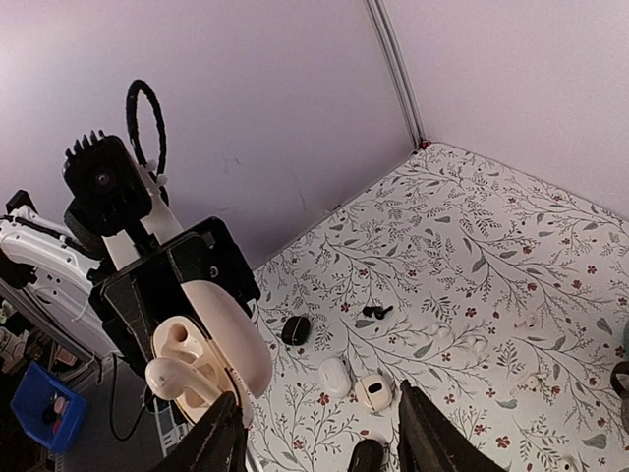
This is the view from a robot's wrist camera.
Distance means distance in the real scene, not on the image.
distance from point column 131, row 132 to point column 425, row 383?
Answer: About 43.4 centimeters.
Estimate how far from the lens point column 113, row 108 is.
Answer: About 51.7 centimeters.
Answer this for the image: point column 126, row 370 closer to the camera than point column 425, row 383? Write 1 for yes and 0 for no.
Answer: 0
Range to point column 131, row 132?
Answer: About 17.1 centimeters.
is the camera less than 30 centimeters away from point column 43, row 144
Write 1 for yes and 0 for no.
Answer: 0
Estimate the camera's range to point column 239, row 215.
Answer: About 73.3 centimeters.
